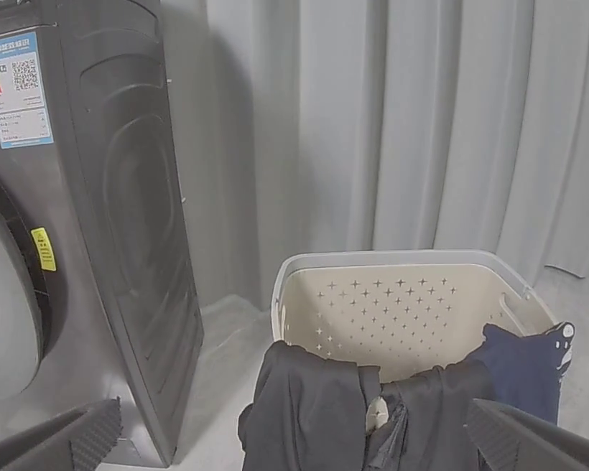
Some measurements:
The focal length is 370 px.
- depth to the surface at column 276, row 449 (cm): 39.3
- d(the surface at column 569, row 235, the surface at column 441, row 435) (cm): 98.3
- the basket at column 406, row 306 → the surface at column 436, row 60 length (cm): 52.4
